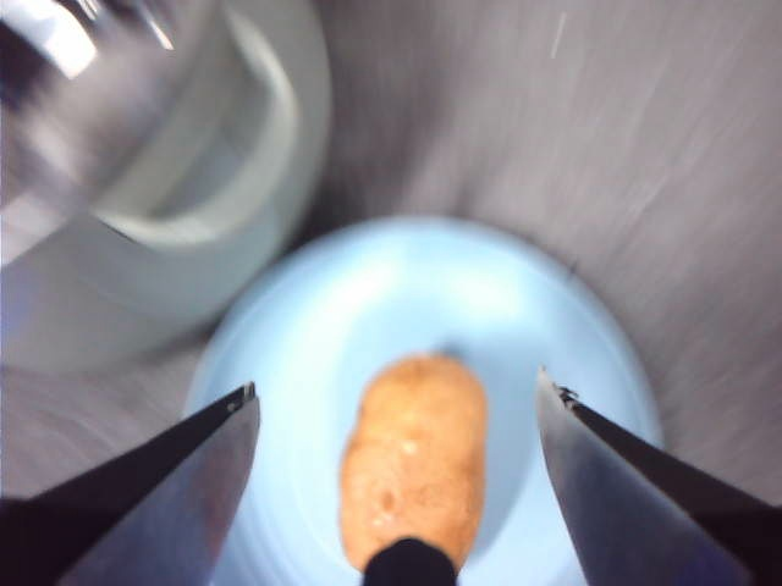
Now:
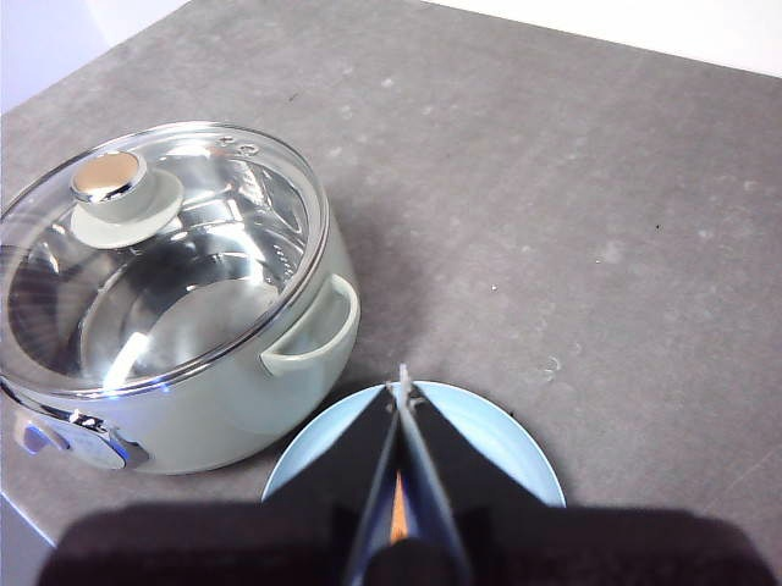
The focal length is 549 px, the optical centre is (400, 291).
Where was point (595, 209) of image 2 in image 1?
out of view
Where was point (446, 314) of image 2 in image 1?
[474, 95]
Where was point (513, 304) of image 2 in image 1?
[590, 75]
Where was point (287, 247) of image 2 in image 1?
out of view
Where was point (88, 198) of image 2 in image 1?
out of view
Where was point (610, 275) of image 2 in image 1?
[762, 19]
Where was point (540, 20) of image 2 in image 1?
out of view
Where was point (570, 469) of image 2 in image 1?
[660, 357]
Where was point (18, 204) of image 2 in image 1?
out of view
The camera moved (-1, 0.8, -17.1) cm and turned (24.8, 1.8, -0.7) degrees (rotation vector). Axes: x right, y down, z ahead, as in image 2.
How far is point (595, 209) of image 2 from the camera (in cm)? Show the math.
In image 1: out of view, so can't triangulate
Estimated depth ≈ 53.1 cm
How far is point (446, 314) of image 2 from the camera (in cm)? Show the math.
In image 1: (474, 95)
Lens distortion: small
Corrected for the turn = (474, 95) rotated by (-24.8, -1.8, 0.7) degrees = (454, 342)
Parallax in y = 342 - 314 = 28 px
Pixels from centre = 342 - 291 = 51 px
Depth = (focal length × move down - pixels from centre × move ahead) / parallax = (549 × 0.8 - 51 × (-17.1)) / 28 = (439.2 - (-872.1)) / 28 = 1311.3 / 28 = 46.8 cm
